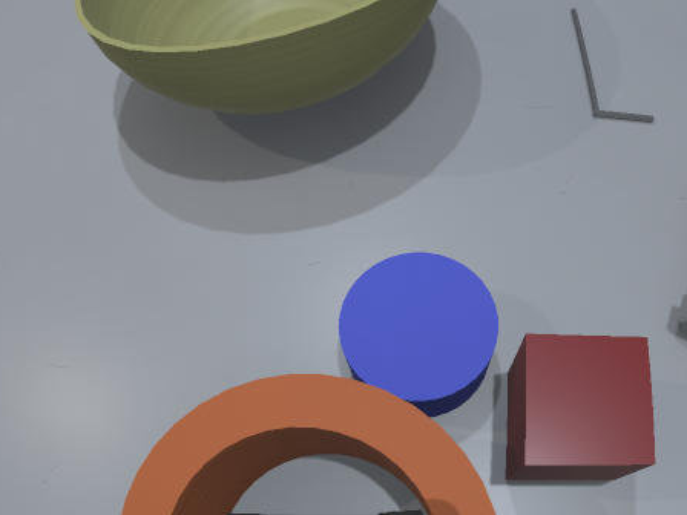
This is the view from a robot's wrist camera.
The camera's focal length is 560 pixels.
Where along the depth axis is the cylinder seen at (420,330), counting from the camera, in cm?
18
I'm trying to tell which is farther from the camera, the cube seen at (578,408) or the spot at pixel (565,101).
spot at pixel (565,101)
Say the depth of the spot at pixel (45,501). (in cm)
19
